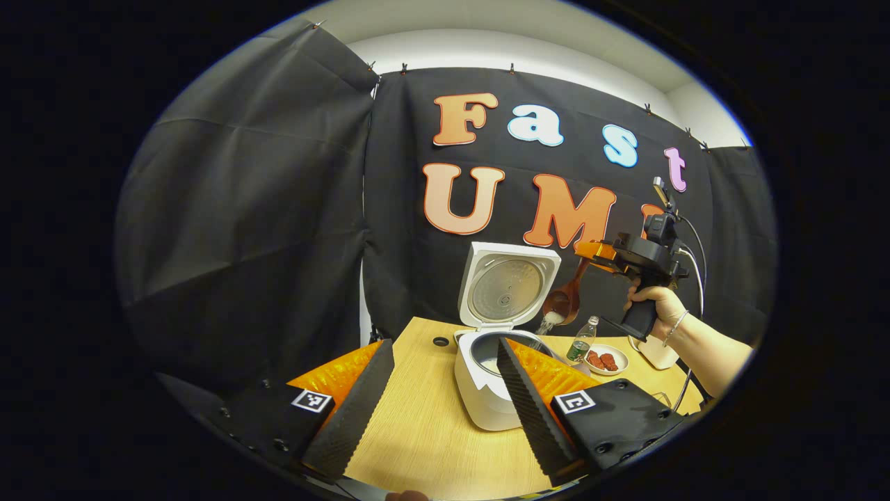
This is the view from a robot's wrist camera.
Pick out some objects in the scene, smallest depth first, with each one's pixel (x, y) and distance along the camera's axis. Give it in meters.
1. clear plastic bottle: [586, 336]; 0.499 m
2. white rice cooker: [503, 287]; 0.503 m
3. blue letter: [539, 123]; 0.709 m
4. orange letter: [556, 204]; 0.752 m
5. orange letter: [454, 114]; 0.777 m
6. orange letter: [441, 177]; 0.849 m

